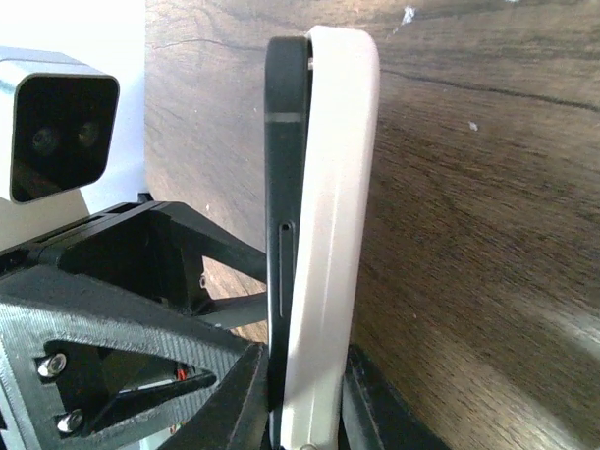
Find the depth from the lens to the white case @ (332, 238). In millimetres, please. roughly 65 mm
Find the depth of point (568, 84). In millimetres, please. roughly 79 mm
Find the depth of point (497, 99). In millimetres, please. roughly 93 mm
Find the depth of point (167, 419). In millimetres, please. roughly 116 mm
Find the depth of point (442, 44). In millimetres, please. roughly 105 mm
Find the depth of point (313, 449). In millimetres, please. roughly 73 mm
